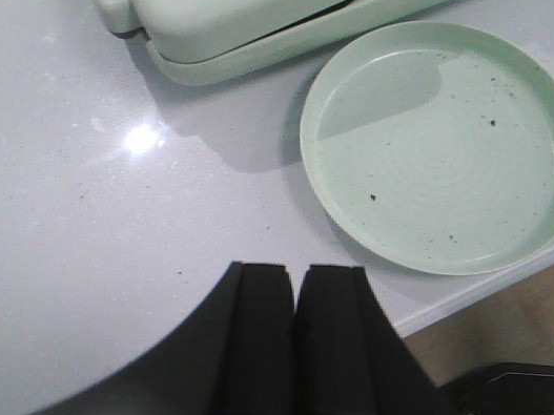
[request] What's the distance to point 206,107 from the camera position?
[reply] 38 cm
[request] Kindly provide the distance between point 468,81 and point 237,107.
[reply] 17 cm
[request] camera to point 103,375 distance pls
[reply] 32 cm
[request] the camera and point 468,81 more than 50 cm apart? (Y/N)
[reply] N
